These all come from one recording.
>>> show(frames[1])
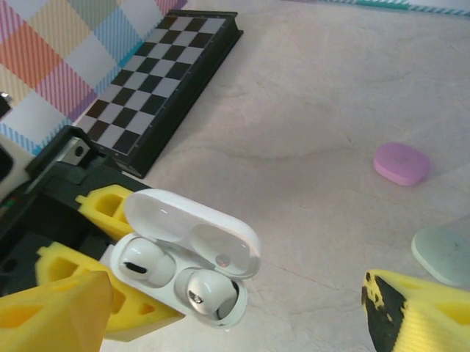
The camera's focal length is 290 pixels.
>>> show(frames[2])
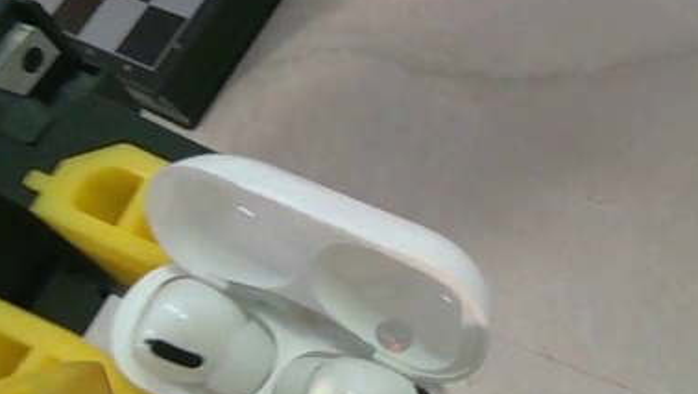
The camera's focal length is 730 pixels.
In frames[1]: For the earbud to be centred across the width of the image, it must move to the right.
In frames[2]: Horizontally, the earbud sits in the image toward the left.
